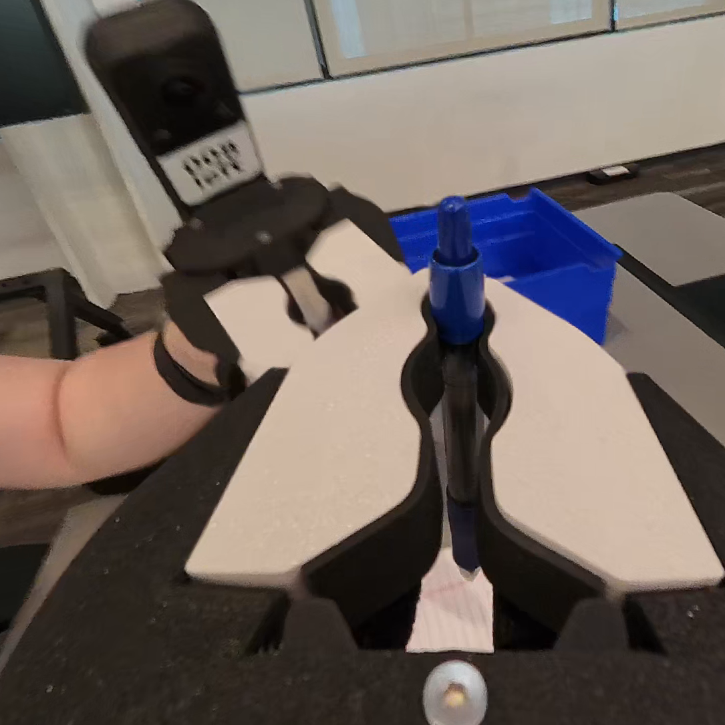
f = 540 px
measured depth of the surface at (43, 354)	8 ft.
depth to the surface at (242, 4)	8 ft.
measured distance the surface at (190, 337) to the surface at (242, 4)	9 ft.
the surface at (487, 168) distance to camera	9 ft.
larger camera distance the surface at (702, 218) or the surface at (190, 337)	The surface at (702, 218).
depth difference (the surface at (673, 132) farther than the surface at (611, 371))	9 ft.
